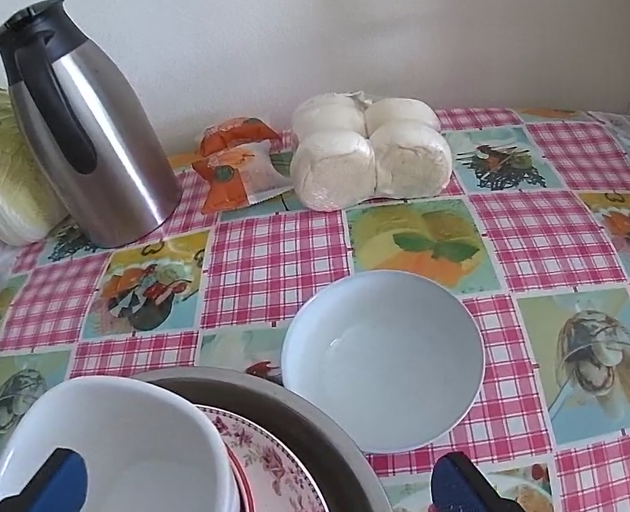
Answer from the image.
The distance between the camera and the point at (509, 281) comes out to 12.2 inches.
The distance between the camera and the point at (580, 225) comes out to 13.4 inches.
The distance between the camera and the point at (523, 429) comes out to 9.0 inches.
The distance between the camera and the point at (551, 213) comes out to 14.0 inches.
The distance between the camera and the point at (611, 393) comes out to 9.1 inches.
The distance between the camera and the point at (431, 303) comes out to 9.8 inches.
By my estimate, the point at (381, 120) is 15.0 inches from the camera.
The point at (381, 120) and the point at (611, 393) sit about 11.9 inches from each other.
